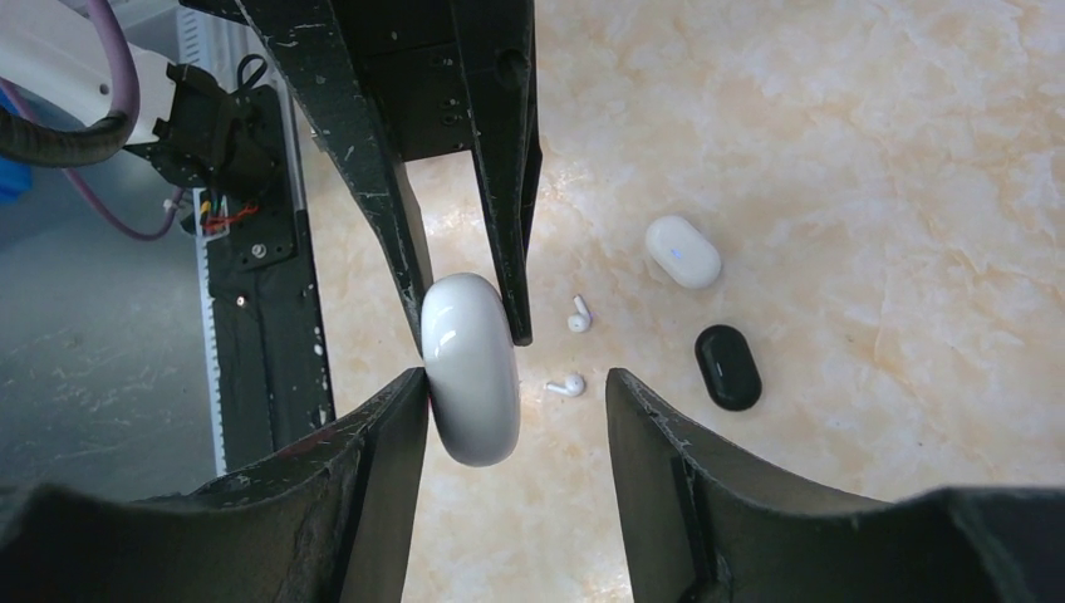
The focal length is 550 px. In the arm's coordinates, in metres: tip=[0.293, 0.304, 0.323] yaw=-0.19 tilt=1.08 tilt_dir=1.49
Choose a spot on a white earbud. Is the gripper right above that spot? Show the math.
White earbud: at (570, 390)
Going straight down, the gripper lands at: (518, 380)
Offset right in the picture ≈ -0.023 m (as if seen from straight overhead; perspective puts the point's pixel right of the landing spot)
Offset up in the picture ≈ 0.011 m
Picture right, in the arm's axes = (cos(yaw), sin(yaw)) = (cos(-0.19), sin(-0.19)) = (0.982, -0.189)
Picture up, in the arm's axes = (-sin(yaw), cos(yaw)) = (0.189, 0.982)
Move = offset right × picture right + offset up × picture up = -0.023 × (0.982, -0.189) + 0.011 × (0.189, 0.982) = (-0.021, 0.015) m
New position = tip + move = (0.293, 0.304) + (-0.021, 0.015) = (0.272, 0.319) m
Length of the move = √((-0.021)² + 0.015²) = 0.026 m
Lined up (within 0.02 m)? 0.026 ≥ 0.02, so no
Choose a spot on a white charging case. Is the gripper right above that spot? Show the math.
White charging case: at (467, 346)
Going straight down, the gripper lands at: (518, 380)
Offset right in the picture ≈ -0.010 m
Offset up in the picture ≈ 0.007 m
Picture right, in the arm's axes = (cos(yaw), sin(yaw)) = (cos(-0.19), sin(-0.19)) = (0.982, -0.189)
Picture up, in the arm's axes = (-sin(yaw), cos(yaw)) = (0.189, 0.982)
Move = offset right × picture right + offset up × picture up = -0.010 × (0.982, -0.189) + 0.007 × (0.189, 0.982) = (-0.008, 0.009) m
New position = tip + move = (0.293, 0.304) + (-0.008, 0.009) = (0.285, 0.313) m
Length of the move = √((-0.008)² + 0.009²) = 0.012 m
Lined up (within 0.02 m)? 0.012 < 0.02, so yes
